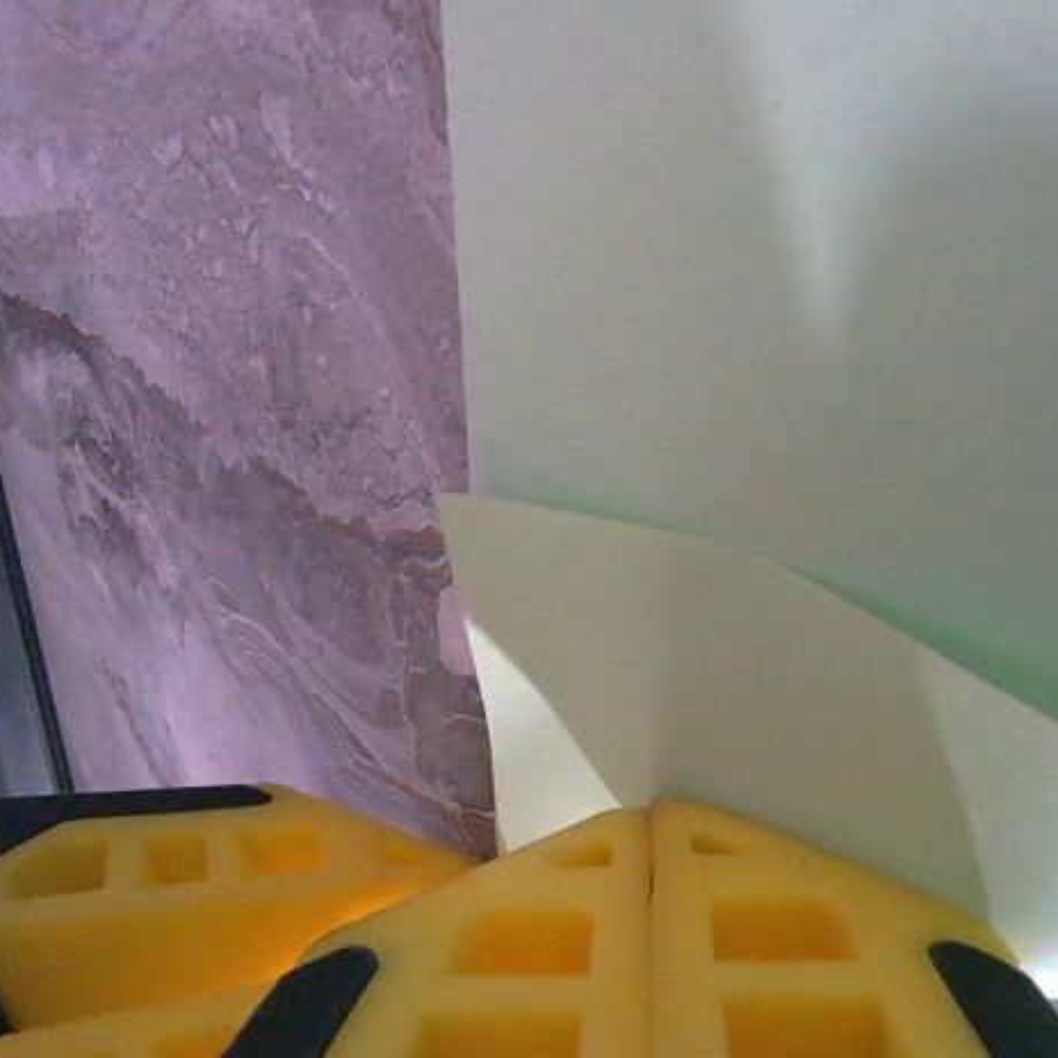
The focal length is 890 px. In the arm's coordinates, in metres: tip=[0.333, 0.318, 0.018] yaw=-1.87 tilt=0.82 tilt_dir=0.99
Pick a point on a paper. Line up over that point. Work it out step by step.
Paper: at (657, 664)
Going straight down, the gripper lands at: (666, 841)
Gap right in the picture ≈ 0.001 m
Gap up in the picture ≈ 0.021 m
Picture right, in the arm's axes = (cos(yaw), sin(yaw)) = (cos(-1.87), sin(-1.87)) = (-0.295, -0.956)
Picture up, in the arm's axes = (-sin(yaw), cos(yaw)) = (0.956, -0.295)
Move = gap right * picture right + gap up * picture up = 0.001 * (-0.295, -0.956) + 0.021 * (0.956, -0.295) = (0.020, -0.007) m
Target = tip + move = (0.333, 0.318) + (0.020, -0.007) = (0.353, 0.311) m
Length of the move = sqrt(0.020^2 + (-0.007)^2) = 0.021 m
Lined up before moving (within 0.02 m)? 0.021 >= 0.02, so no
